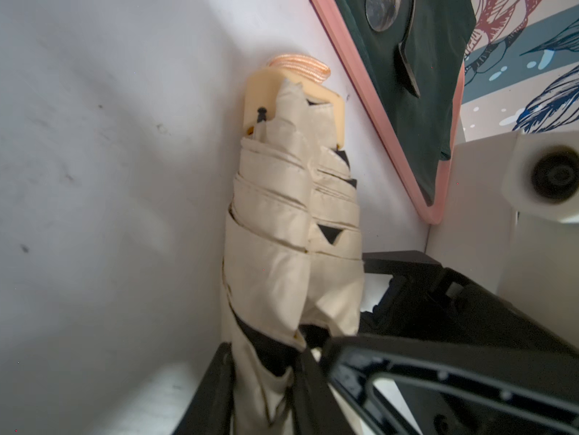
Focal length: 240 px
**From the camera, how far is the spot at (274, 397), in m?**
Seen from the camera, the spot at (274, 397) lies at a depth of 0.071 m.

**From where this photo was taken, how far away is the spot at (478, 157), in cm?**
Looking through the camera, the spot at (478, 157) is about 33.1 cm away.

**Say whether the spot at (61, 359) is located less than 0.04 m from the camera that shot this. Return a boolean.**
False

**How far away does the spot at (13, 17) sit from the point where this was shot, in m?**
Along the camera's viewing axis, the spot at (13, 17) is 0.056 m out.

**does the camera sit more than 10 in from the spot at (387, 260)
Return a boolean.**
False

